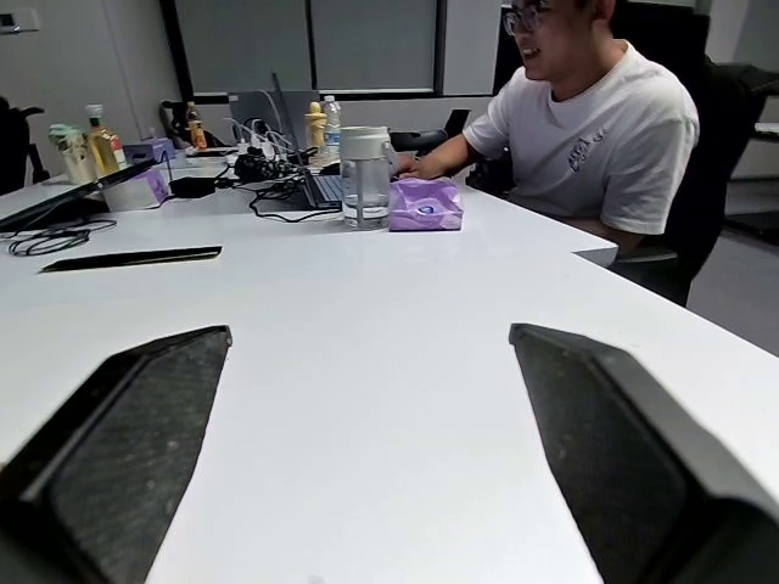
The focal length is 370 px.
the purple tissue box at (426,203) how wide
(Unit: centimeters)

Approximately 11.2 cm.

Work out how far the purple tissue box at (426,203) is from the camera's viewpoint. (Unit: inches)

Approximately 23.1 in.

